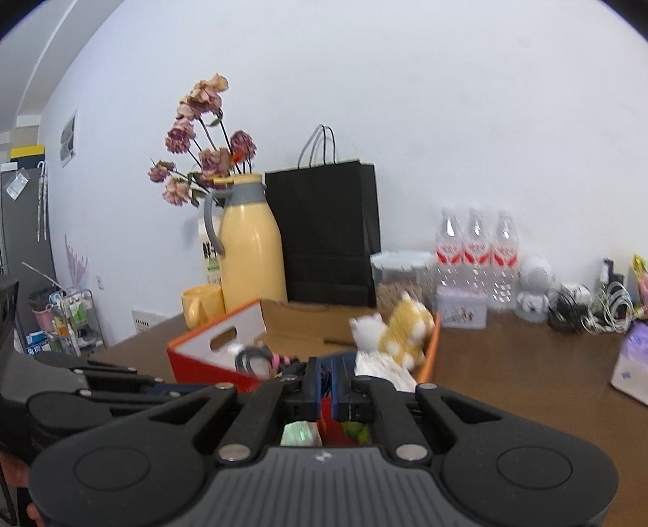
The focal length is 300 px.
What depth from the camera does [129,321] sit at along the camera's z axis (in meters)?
1.354

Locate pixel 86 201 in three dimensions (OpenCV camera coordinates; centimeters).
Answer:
(-140.2, -53.5, 130.4)

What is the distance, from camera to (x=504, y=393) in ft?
1.087

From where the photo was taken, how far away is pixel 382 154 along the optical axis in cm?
65.1

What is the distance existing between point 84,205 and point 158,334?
4.738 ft

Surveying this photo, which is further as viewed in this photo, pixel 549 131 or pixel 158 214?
pixel 158 214

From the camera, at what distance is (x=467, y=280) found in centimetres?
59.4

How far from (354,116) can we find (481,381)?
25.10 inches

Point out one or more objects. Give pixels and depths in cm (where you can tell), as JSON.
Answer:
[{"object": "tissue pack", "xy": [632, 365]}, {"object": "thin black cable", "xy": [324, 375]}, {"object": "tin", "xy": [462, 310], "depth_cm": 53.9}]

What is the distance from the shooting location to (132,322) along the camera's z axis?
1343 millimetres

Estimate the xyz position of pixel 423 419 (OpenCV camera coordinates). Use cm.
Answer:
(2.9, 3.7, 8.0)

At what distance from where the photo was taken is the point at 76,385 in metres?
0.125

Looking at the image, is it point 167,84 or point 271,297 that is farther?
point 167,84

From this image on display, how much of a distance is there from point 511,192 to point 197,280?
100.8 centimetres

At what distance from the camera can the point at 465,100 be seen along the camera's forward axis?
52.6 centimetres

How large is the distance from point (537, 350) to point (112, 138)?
5.880 ft

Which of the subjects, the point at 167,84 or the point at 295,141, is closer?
the point at 295,141

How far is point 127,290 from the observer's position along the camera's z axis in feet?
4.213
